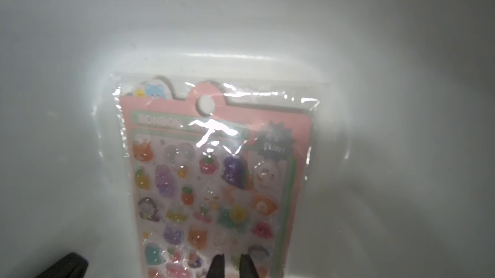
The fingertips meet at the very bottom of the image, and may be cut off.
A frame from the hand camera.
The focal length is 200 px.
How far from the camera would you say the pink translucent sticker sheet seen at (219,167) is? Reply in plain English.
The range from the camera to the pink translucent sticker sheet is 3.8in.

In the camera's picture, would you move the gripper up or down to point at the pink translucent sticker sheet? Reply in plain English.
In the wrist camera image, pointing straight at the pink translucent sticker sheet requires the gripper to move up.

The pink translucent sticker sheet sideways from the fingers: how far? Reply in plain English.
The lateral offset of the pink translucent sticker sheet from the gripper fingertips is 0.3in left.

